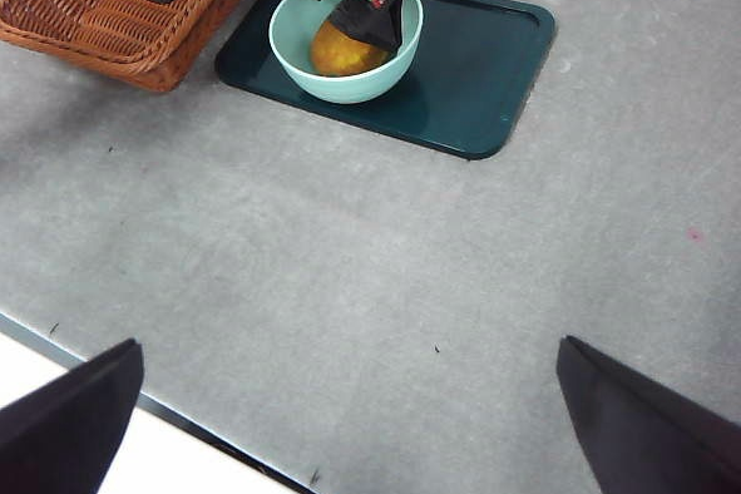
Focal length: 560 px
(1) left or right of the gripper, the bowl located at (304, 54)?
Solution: Left
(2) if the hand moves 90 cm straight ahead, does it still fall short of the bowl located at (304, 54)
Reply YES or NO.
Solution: NO
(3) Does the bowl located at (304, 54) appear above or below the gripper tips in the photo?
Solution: Above
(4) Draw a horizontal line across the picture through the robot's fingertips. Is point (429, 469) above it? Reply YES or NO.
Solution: NO
